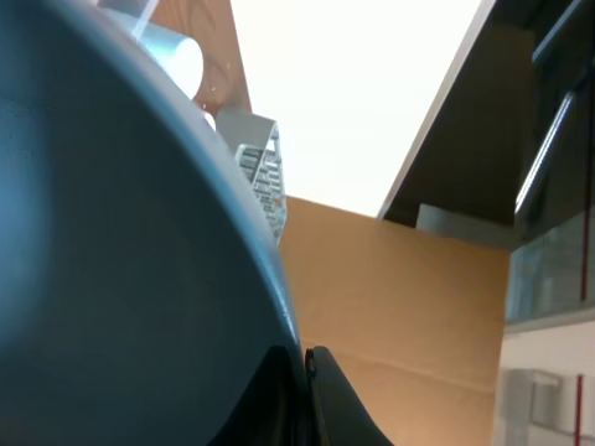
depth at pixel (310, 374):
81 mm
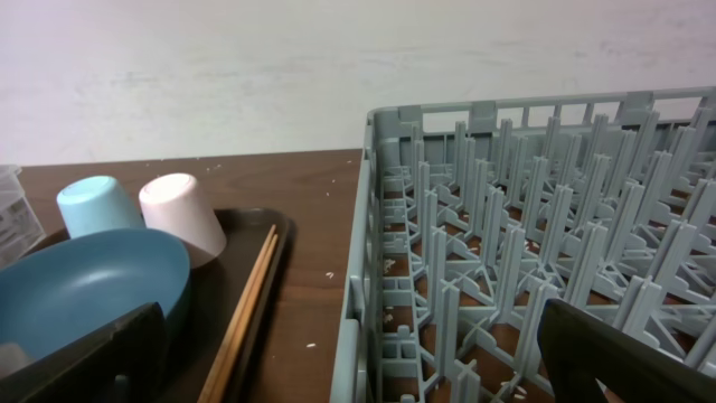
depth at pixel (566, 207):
298 mm
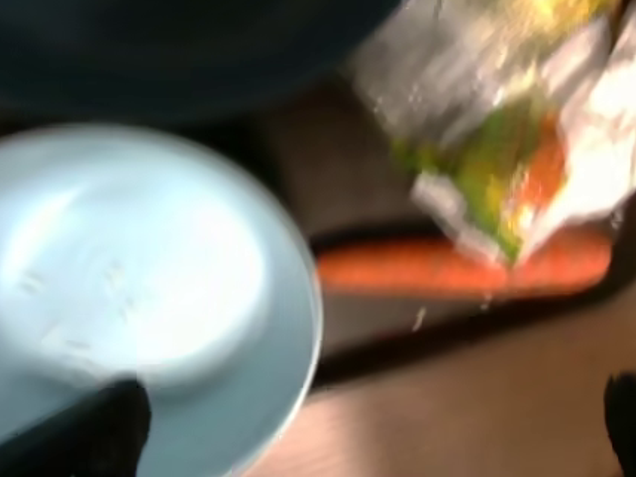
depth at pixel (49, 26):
162 mm
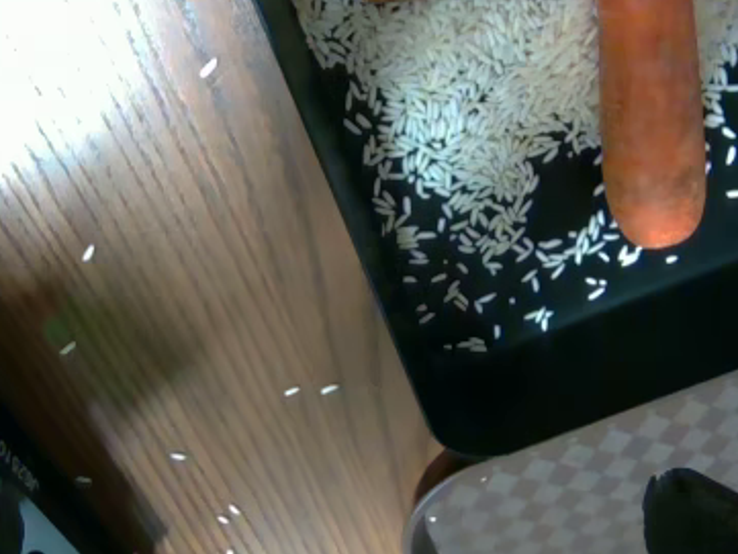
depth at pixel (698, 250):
251 mm
